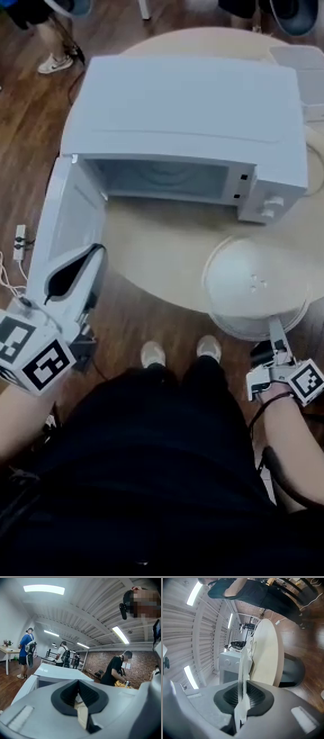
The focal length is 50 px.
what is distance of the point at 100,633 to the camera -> The depth is 2.52 m.
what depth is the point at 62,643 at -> 1.53 m.
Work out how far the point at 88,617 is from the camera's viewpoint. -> Depth: 1.42 m.
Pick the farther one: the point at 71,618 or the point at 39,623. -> Farther: the point at 39,623
